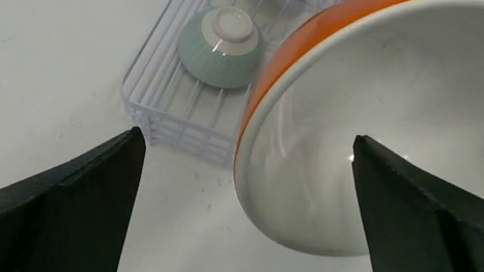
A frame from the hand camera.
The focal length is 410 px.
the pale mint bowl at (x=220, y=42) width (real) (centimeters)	10
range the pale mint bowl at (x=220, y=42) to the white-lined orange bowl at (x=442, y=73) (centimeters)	34
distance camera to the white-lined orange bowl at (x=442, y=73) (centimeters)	15
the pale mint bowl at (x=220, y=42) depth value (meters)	0.47
